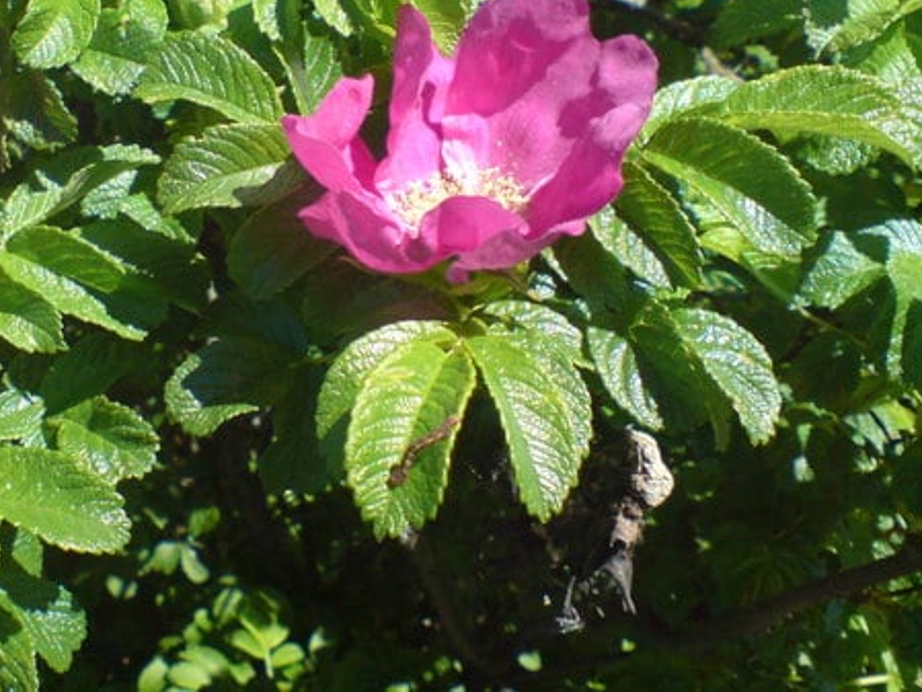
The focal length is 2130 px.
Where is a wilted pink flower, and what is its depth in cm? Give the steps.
Pixel: (481, 138)
Opposite edges: (304, 220), (649, 52)
Size in pixels = sqrt((649 - 304)^2 + (220 - 52)^2) = 384 px
Physical size: about 7.8 cm
Distance = focal length * physical size / size in pixels = 2130 * 7.8 / 384 = 43.3 cm
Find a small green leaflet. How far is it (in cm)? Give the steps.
Pixel: (536, 403)
Opposite edges: (516, 304), (557, 510)
Size in pixels = sqrt((557 - 516)^2 + (510 - 304)^2) = 210 px
Physical size: about 3.9 cm
Distance = focal length * physical size / size in pixels = 2130 * 3.9 / 210 = 39.6 cm
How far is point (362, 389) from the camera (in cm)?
39.3
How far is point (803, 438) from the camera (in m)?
0.57
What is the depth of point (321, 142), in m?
0.40
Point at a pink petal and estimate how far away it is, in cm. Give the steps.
Pixel: (413, 105)
Opposite edges: (405, 185), (421, 15)
Size in pixels = sqrt((421 - 405)^2 + (185 - 15)^2) = 171 px
Physical size: about 3.5 cm
Distance = focal length * physical size / size in pixels = 2130 * 3.5 / 171 = 43.6 cm
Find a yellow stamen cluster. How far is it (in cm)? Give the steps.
Pixel: (452, 187)
Opposite edges: (387, 202), (520, 185)
Size in pixels = sqrt((520 - 387)^2 + (202 - 185)^2) = 134 px
Physical size: about 2.8 cm
Distance = focal length * physical size / size in pixels = 2130 * 2.8 / 134 = 44.5 cm
